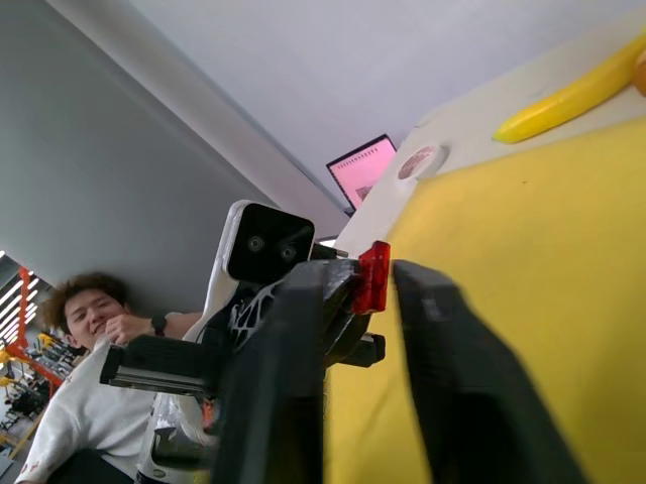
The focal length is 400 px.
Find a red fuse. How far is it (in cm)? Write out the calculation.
Position in the image: (371, 276)
Edges: (368, 313), (374, 242)
Size in the image = sqrt((374 - 368)**2 + (313 - 242)**2) = 71 px
Actual size ~ 1.8 cm
Distance from the camera = focal length * actual size / size in the image = 400 * 1.8 / 71 = 10.1 cm
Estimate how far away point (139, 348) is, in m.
0.144
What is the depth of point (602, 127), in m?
0.403
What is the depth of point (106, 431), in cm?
93.1
